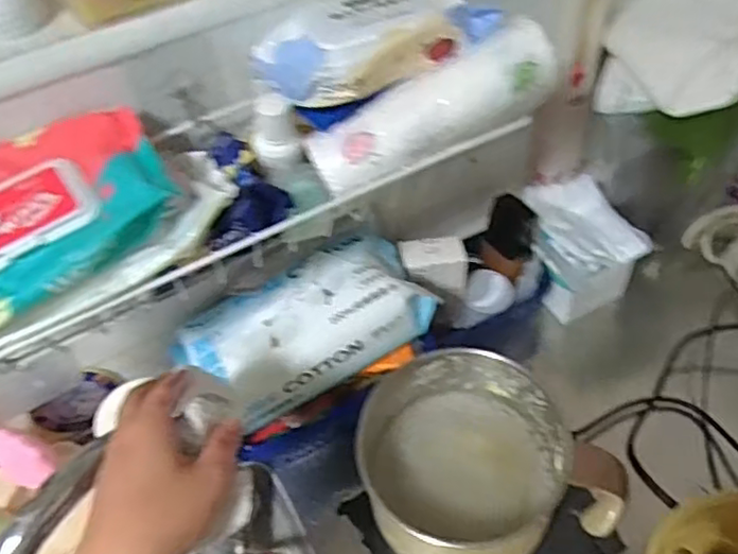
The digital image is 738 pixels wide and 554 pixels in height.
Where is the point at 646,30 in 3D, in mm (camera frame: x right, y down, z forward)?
(259, -230, 620)

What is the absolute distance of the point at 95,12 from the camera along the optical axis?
17.50 inches

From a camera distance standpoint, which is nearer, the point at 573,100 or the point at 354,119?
the point at 354,119

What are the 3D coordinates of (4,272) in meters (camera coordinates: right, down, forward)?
(-0.209, -0.003, 0.391)

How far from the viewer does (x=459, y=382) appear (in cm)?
62.5

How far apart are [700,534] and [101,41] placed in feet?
2.037

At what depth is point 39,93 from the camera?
1.466 ft

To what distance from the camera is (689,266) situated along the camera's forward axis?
0.832 metres

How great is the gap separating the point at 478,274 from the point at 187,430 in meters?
0.423

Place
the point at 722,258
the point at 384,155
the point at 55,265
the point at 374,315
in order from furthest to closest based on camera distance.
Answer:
the point at 722,258 > the point at 374,315 > the point at 384,155 > the point at 55,265

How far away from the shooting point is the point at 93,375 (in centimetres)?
63.9

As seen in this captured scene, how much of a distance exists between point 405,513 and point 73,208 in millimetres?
373

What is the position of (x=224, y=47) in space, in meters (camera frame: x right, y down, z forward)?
(-0.104, -0.165, 0.486)

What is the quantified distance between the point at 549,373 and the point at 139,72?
0.871 metres

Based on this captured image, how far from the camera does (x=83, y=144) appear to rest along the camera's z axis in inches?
17.48

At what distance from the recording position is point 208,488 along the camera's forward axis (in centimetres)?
33.6

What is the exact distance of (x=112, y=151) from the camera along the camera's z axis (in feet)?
1.432

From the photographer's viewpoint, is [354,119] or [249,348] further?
[249,348]

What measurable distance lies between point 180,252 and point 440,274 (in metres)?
0.328

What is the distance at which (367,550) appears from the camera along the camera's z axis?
626mm

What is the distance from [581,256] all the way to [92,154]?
1.602 feet

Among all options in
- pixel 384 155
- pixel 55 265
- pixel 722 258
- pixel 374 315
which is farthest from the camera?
pixel 722 258
